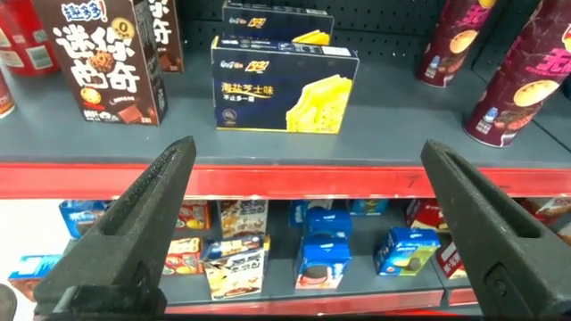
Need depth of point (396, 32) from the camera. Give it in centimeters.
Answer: Looks like 55 cm.
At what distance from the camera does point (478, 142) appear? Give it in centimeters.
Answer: 43 cm, roughly.
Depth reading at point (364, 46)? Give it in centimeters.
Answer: 57 cm, roughly.
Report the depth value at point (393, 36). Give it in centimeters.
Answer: Somewhere near 56 cm.
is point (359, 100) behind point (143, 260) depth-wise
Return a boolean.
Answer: true
